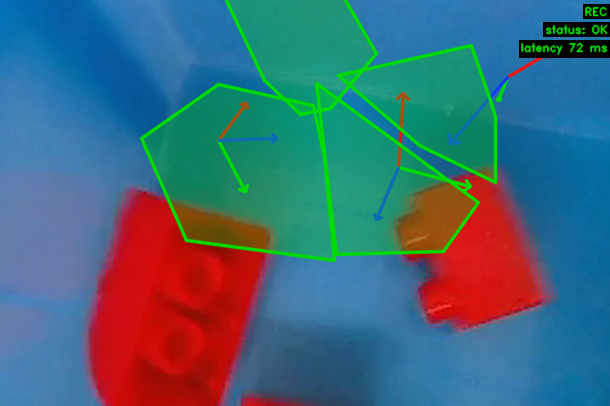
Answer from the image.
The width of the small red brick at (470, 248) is 2 centimeters.
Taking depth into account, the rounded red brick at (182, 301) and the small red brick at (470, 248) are 7 centimeters apart.
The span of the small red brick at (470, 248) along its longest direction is 3 centimeters.
